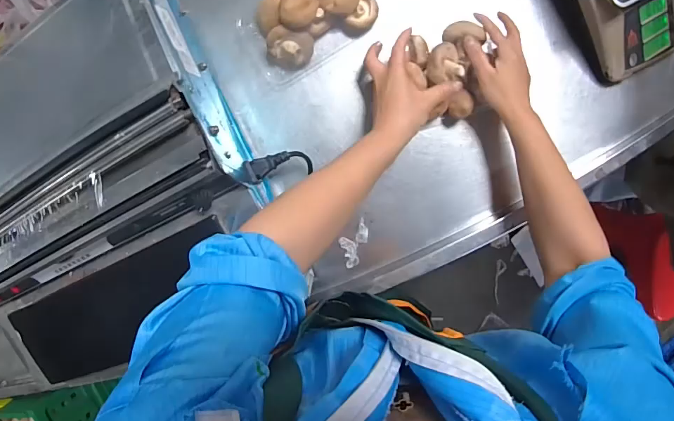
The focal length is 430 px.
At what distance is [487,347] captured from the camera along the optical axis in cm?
33.1

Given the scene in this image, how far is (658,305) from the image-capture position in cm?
98.4

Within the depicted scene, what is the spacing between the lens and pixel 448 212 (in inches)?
22.28

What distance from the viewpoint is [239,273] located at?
324 mm

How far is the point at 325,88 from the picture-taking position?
555 mm

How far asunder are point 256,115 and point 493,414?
47.7 cm

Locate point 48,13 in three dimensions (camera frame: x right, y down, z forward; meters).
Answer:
(-0.350, -0.222, 0.395)

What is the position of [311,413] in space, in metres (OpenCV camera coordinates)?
(-0.013, 0.109, 0.213)

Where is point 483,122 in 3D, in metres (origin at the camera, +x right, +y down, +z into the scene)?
(0.202, -0.116, 0.562)

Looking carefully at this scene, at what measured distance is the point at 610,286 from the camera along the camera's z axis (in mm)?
330

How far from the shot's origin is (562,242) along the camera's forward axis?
41.1cm

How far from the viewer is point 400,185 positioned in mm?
563

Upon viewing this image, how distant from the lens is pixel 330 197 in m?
0.404

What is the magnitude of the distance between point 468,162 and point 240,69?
33.5 centimetres

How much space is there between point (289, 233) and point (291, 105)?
242 mm
